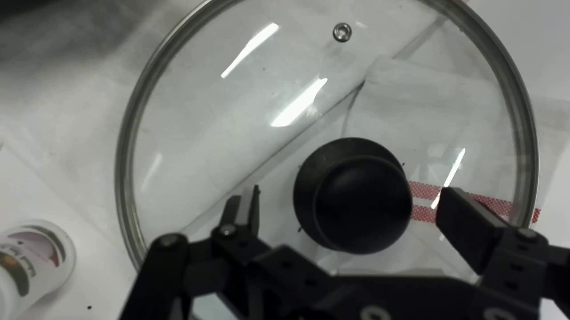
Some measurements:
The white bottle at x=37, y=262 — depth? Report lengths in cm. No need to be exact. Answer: 16 centimeters
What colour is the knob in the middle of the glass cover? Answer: Black
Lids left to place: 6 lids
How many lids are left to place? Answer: There are 6 lids left to place.
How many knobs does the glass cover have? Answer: One
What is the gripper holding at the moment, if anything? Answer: Nothing that can be seen
